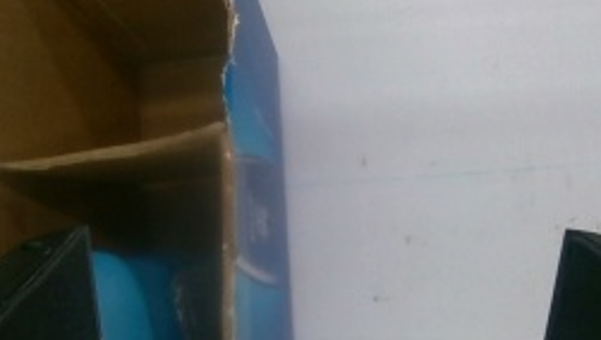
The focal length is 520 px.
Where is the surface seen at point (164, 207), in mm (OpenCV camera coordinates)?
(-87, 24, 326)

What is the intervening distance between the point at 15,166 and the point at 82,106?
8.6 cm

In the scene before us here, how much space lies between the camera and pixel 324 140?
1.097 feet

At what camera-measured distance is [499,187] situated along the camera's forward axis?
321 mm

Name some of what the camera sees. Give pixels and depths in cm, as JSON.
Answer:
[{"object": "cardboard divider", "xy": [108, 159], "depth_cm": 20.7}]

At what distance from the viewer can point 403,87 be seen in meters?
0.336

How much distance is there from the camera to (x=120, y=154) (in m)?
0.206

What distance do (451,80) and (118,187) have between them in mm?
212

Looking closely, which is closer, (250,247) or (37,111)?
(250,247)

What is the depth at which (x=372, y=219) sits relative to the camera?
323 millimetres

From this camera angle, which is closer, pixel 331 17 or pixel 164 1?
pixel 164 1

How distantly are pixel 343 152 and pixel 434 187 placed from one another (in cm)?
6.0

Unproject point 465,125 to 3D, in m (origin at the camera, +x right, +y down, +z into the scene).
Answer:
(0.101, -0.026, 0.328)

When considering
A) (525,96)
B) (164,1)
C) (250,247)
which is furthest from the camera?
(525,96)

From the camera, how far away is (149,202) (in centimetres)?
32.6

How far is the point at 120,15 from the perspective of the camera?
0.297 metres

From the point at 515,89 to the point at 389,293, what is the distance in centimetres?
14.6

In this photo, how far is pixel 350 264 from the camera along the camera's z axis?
32.0 centimetres
